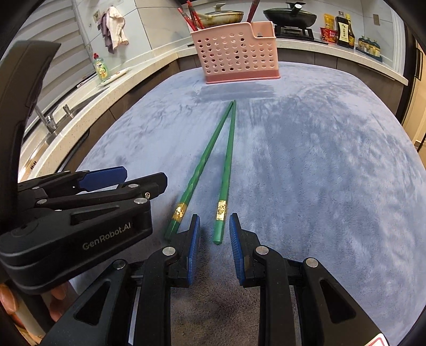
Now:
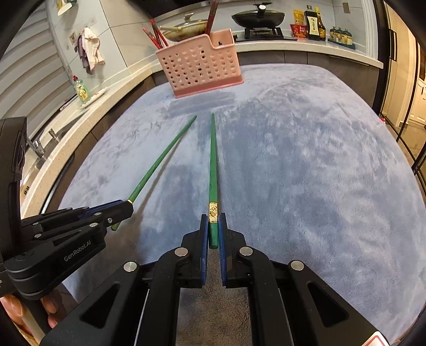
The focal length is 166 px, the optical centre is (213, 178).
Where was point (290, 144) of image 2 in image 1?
[336, 148]
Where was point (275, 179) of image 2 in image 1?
[325, 182]
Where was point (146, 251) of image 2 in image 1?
hidden
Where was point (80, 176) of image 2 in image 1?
[93, 154]
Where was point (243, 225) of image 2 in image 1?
[294, 229]
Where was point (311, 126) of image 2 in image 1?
[353, 133]
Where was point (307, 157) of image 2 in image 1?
[352, 164]
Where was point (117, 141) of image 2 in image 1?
[139, 121]
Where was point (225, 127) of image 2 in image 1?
[267, 119]
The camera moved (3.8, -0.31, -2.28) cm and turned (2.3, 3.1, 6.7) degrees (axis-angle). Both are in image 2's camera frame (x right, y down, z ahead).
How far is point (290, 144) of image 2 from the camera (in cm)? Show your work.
In image 1: (336, 148)
Lens distortion: too large to triangulate
Depth by eye ≈ 19.0 cm
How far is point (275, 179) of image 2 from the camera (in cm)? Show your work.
In image 1: (325, 182)
Lens distortion: too large to triangulate
Depth by eye ≈ 16.6 cm
